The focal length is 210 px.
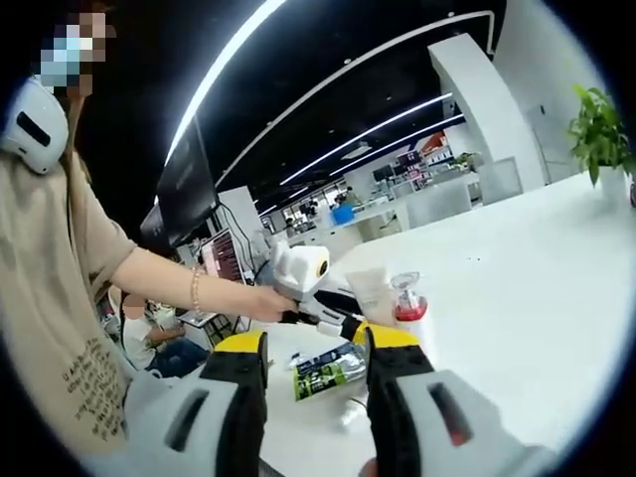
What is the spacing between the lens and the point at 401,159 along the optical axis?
4566mm

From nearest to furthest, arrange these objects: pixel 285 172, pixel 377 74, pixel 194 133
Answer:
pixel 194 133 → pixel 377 74 → pixel 285 172

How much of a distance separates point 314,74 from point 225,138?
5.563ft

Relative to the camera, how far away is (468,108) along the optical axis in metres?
1.589

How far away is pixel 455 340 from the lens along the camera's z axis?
0.852 feet

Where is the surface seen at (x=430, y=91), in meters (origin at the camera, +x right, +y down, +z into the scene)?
(2.397, -3.055, 3.081)

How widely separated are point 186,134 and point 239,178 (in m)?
4.399

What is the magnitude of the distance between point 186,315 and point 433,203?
1.446 meters

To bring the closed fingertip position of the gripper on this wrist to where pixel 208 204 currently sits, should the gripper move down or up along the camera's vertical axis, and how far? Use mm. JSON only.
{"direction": "up", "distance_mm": 162}

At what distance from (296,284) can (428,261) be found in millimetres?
514

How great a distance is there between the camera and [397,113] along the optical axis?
12.753 ft

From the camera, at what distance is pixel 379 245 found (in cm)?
107.0

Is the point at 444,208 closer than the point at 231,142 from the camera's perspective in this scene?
Yes

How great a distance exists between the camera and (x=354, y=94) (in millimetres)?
2885

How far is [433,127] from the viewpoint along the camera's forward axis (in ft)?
14.730

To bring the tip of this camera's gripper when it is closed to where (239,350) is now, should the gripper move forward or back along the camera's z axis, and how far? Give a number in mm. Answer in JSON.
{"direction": "back", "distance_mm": 48}

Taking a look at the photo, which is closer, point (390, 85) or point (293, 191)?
point (390, 85)

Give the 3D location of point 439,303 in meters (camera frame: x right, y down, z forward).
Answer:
(0.267, 0.143, 0.379)

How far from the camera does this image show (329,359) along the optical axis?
1.219 ft

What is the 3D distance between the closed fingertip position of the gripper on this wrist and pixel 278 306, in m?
0.166

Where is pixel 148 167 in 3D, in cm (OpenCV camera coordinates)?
(-247.2, -103.9, 221.3)

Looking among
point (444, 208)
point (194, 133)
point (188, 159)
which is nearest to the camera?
point (194, 133)

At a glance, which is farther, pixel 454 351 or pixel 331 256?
pixel 331 256

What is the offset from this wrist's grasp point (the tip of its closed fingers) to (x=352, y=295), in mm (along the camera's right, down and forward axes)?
(43, 32, 177)

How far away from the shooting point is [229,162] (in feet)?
12.071

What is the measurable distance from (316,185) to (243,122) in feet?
9.397

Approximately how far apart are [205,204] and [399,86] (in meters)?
3.925
